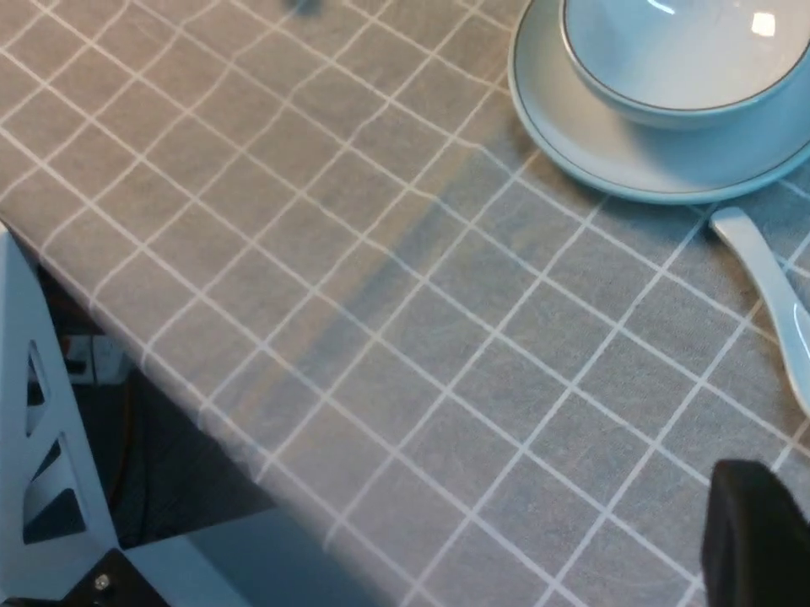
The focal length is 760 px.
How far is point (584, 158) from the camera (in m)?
0.41
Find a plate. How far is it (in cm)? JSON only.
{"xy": [651, 165], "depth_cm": 40.5}
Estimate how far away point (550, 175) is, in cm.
42.1
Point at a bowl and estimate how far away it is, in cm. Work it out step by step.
Position in the image: (682, 61)
Edges: (573, 64), (801, 64)
Apparent size = 801 - 573 = 228 px
Physical size: about 10.9 cm
Distance = focal length * physical size / apparent size = 760 * 10.9 / 228 = 36.3 cm
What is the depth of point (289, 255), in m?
0.42
